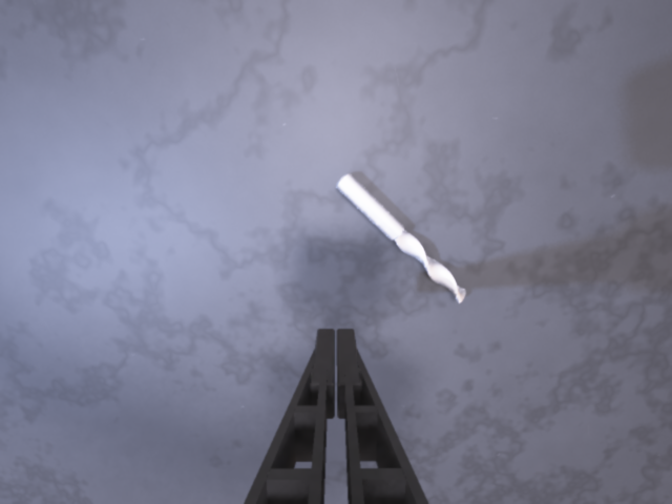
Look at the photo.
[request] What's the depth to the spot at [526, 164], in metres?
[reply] 0.140 meters
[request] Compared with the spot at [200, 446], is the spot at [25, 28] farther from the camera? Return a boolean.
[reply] False
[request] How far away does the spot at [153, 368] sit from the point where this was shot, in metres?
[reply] 0.174 meters
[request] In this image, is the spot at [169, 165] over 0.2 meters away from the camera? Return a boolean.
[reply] False
